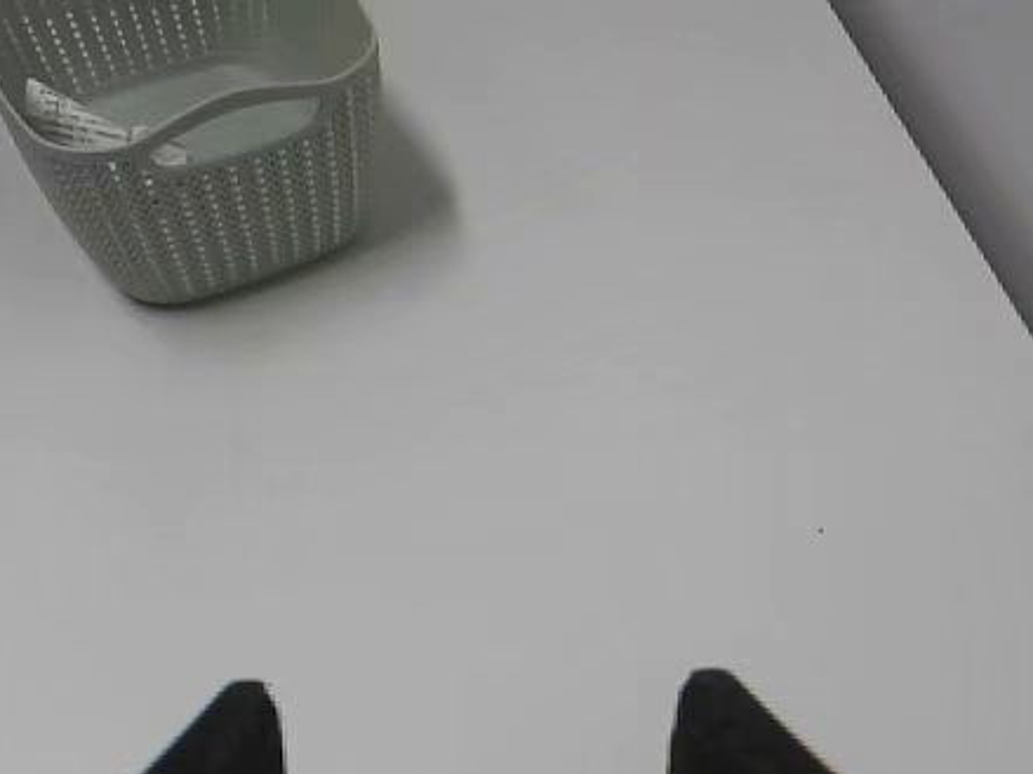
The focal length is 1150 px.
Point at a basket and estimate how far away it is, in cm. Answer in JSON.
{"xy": [187, 57], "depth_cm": 60.3}
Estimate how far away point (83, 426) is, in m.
0.462
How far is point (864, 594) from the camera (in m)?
0.397
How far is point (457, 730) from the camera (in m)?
0.373
